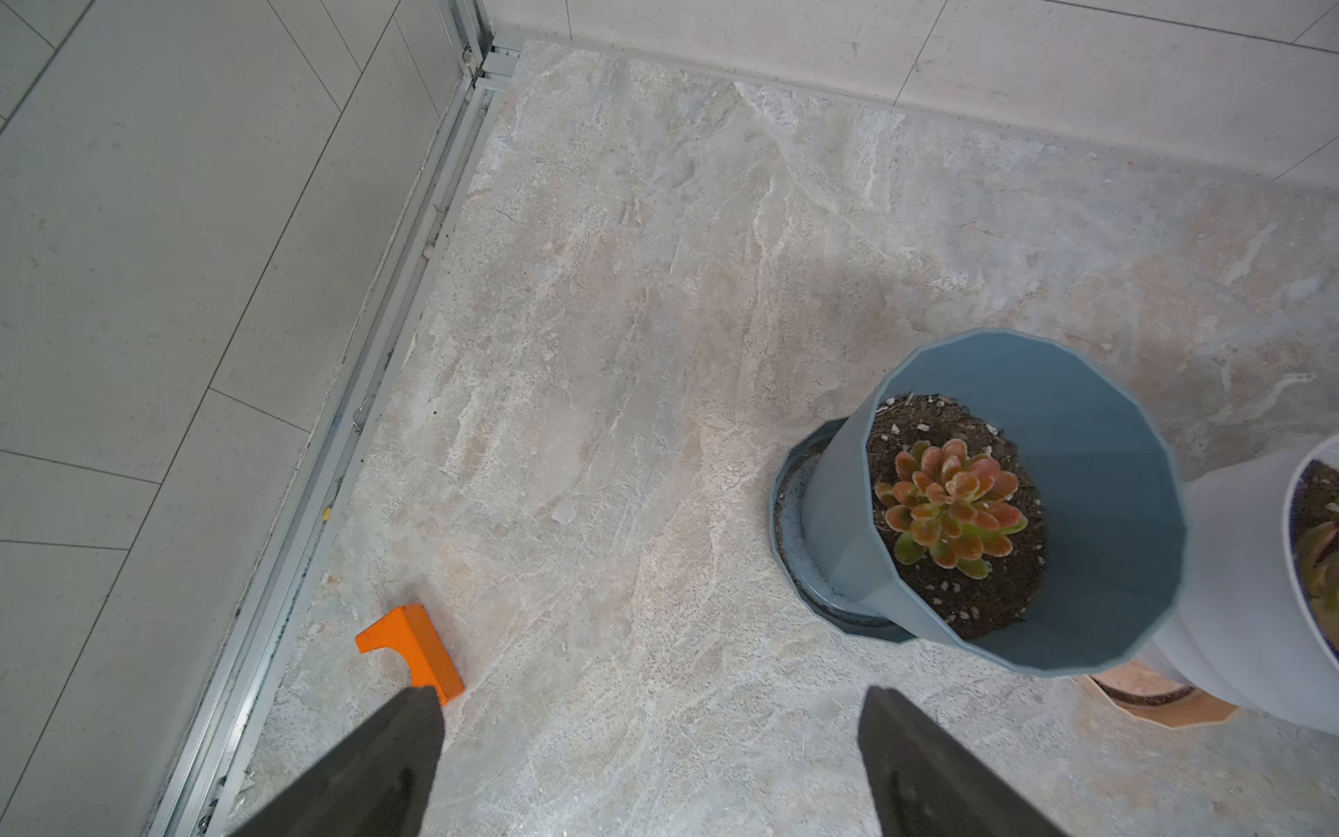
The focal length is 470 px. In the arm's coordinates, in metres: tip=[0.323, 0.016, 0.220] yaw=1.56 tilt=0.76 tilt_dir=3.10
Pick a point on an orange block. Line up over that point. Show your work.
Orange block: at (402, 632)
Spot straight below the gripper: (642, 627)
Offset right in the picture ≈ -0.138 m
Offset up in the picture ≈ 0.001 m
Picture right, in the arm's axes = (cos(yaw), sin(yaw)) = (cos(1.56), sin(1.56)) = (0.011, 1.000)
Picture up, in the arm's axes = (-sin(yaw), cos(yaw)) = (-1.000, 0.011)
Move = offset right * picture right + offset up * picture up = -0.138 * (0.011, 1.000) + 0.001 * (-1.000, 0.011) = (-0.003, -0.138) m
Target = tip + move = (0.323, 0.016) + (-0.003, -0.138) = (0.320, -0.122) m
Length of the move = sqrt((-0.003)^2 + (-0.138)^2) = 0.138 m
Lined up before moving (within 0.02 m)? 0.138 >= 0.02, so no
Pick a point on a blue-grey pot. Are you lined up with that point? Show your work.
Blue-grey pot: at (1095, 455)
Spot straight below the gripper: (642, 627)
Offset right in the picture ≈ 0.220 m
Offset up in the picture ≈ 0.078 m
Picture right, in the arm's axes = (cos(yaw), sin(yaw)) = (cos(1.56), sin(1.56)) = (0.011, 1.000)
Picture up, in the arm's axes = (-sin(yaw), cos(yaw)) = (-1.000, 0.011)
Move = offset right * picture right + offset up * picture up = 0.220 * (0.011, 1.000) + 0.078 * (-1.000, 0.011) = (-0.076, 0.221) m
Target = tip + move = (0.323, 0.016) + (-0.076, 0.221) = (0.247, 0.237) m
Length of the move = sqrt((-0.076)^2 + 0.221^2) = 0.234 m
Lined up (within 0.02 m)? 0.234 >= 0.02, so no
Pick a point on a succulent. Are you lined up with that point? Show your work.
Succulent: at (950, 513)
Spot straight below the gripper: (642, 627)
Offset right in the picture ≈ 0.147 m
Offset up in the picture ≈ 0.054 m
Picture right, in the arm's axes = (cos(yaw), sin(yaw)) = (cos(1.56), sin(1.56)) = (0.011, 1.000)
Picture up, in the arm's axes = (-sin(yaw), cos(yaw)) = (-1.000, 0.011)
Move = offset right * picture right + offset up * picture up = 0.147 * (0.011, 1.000) + 0.054 * (-1.000, 0.011) = (-0.052, 0.148) m
Target = tip + move = (0.323, 0.016) + (-0.052, 0.148) = (0.271, 0.164) m
Length of the move = sqrt((-0.052)^2 + 0.148^2) = 0.157 m
Lined up (within 0.02 m)? 0.157 >= 0.02, so no
